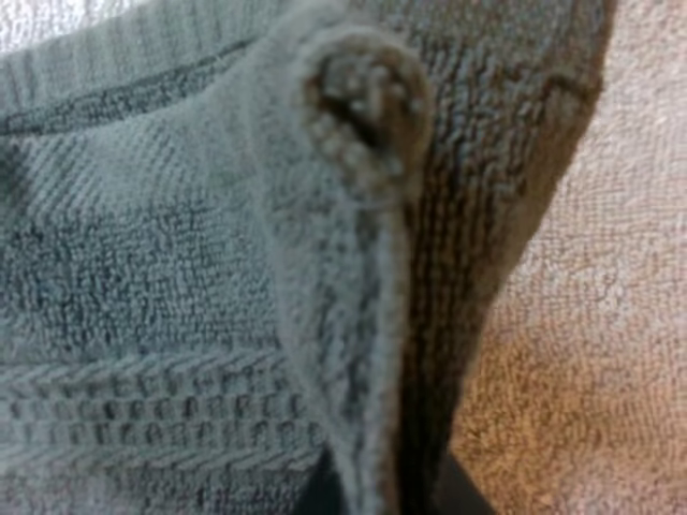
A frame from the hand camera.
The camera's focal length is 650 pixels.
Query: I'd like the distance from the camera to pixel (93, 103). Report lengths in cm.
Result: 15.7 cm
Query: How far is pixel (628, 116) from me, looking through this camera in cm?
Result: 15.7 cm
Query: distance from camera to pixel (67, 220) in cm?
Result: 16.0 cm
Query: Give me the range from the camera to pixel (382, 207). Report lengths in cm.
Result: 9.4 cm
